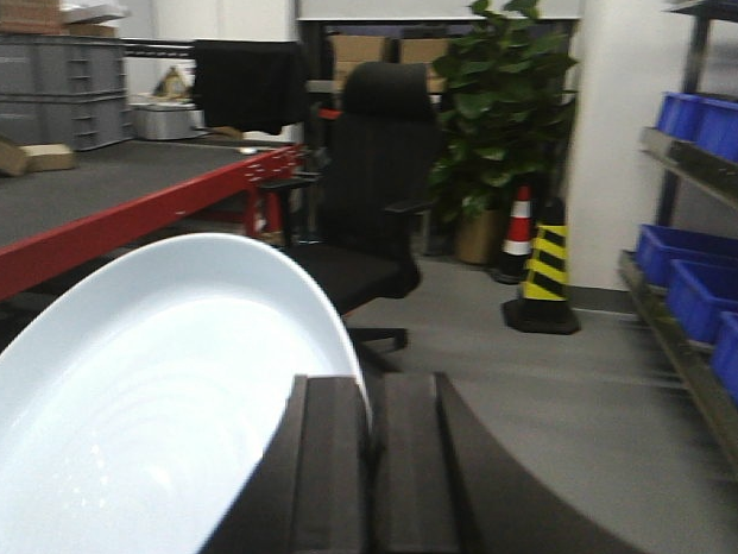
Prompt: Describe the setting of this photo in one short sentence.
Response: It is an indoor workshop or storage area with a grey floor.

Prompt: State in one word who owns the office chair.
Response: Unknown

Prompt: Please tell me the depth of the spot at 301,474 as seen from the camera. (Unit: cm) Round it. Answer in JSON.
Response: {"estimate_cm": 9}

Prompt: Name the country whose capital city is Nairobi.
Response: Kenya

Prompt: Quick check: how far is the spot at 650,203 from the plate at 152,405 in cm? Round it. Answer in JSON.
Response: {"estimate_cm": 274}

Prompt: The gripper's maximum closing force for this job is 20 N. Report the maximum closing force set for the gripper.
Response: 20 N

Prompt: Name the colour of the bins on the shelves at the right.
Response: Blue

